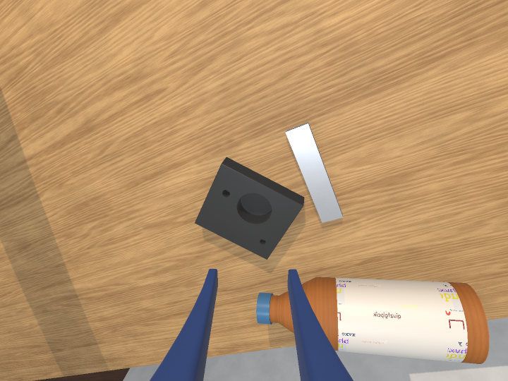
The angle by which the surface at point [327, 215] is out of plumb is 90 deg.
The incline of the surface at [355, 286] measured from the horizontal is 85 deg.
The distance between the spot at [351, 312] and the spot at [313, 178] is 4.8 in.
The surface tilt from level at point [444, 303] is 71 deg.
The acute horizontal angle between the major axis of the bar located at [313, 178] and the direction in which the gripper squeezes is 65 deg.
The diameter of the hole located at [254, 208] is 1.3 in.
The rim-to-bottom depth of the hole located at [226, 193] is 0.4 in.
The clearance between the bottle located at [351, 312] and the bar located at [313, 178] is 2.3 in.
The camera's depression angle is 60 deg.
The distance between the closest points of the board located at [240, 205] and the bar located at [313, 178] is 0.3 in.
